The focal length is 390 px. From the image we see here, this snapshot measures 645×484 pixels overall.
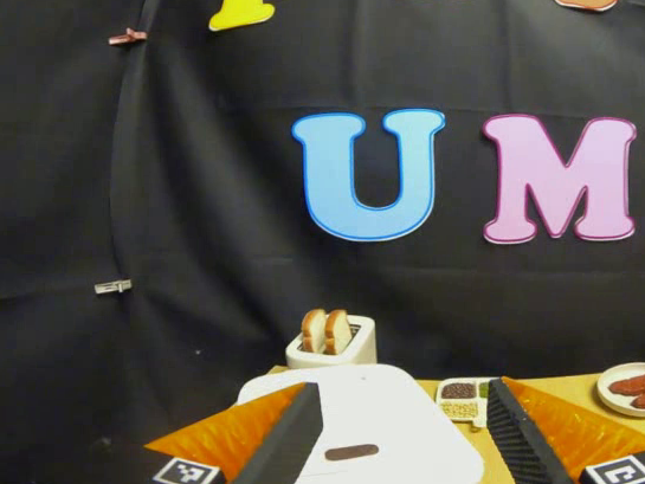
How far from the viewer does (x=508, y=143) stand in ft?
2.222

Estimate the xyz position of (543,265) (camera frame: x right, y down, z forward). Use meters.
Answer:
(0.450, 0.063, 0.681)

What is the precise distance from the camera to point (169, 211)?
90.1cm

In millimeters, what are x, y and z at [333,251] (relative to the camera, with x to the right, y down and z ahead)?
(22, 24, 820)

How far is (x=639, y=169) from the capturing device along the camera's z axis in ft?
1.903

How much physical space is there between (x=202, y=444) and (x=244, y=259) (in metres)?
0.775

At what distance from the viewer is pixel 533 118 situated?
652 millimetres

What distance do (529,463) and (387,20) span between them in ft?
2.963

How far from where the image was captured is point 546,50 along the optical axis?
61.1 centimetres

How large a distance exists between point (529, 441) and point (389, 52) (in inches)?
33.15

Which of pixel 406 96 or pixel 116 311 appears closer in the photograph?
pixel 406 96

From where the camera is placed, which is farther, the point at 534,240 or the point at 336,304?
the point at 336,304

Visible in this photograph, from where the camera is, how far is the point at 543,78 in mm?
628

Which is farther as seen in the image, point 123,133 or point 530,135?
point 123,133

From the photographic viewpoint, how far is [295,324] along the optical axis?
0.859 metres

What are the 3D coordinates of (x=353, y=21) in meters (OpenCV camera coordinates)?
(0.047, -0.569, 0.731)

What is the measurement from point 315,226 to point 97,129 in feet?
2.067

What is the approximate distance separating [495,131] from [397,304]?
465mm

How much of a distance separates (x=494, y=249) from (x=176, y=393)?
90.9 centimetres

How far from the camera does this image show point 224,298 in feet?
2.964

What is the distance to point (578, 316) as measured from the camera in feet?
2.182
